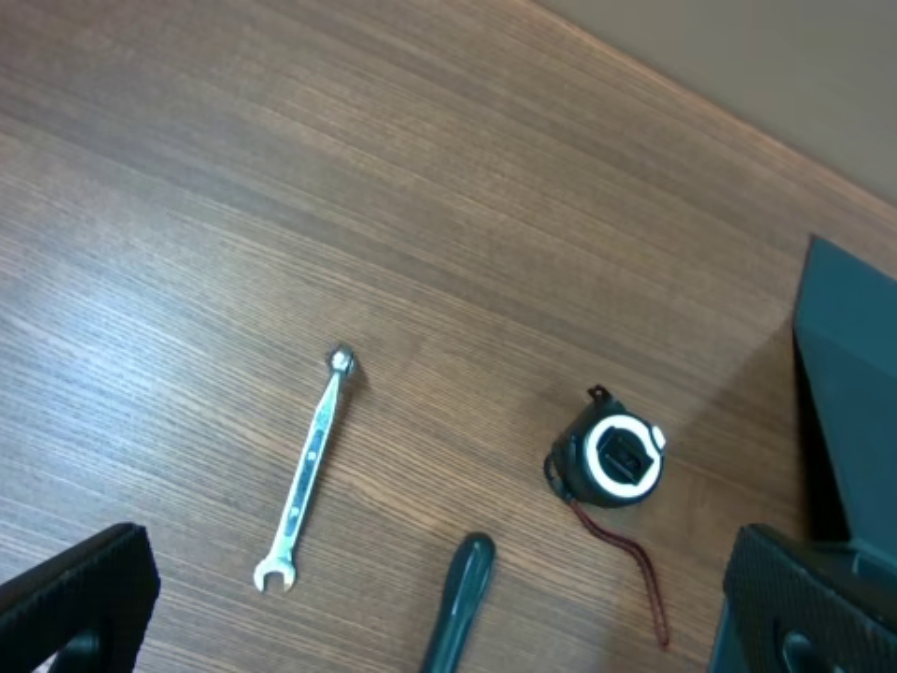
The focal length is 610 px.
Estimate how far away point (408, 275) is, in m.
0.369
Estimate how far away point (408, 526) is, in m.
0.328
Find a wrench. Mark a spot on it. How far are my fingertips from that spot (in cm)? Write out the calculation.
Where the fingertips would meet: at (438, 553), depth ≈ 9.5 cm
Wrench: at (277, 563), depth ≈ 30.4 cm
Ahead = object depth − fingertip depth = 30.4 − 9.5 = 20.9 cm
Right of the fingertips ≈ -8.3 cm
Down from the fingertips ≈ 7.9 cm
Total distance = √(ahead² + right² + down²) = √(20.9² + (-8.3)² + 7.9²) = 23.8 cm
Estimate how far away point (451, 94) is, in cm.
41.3
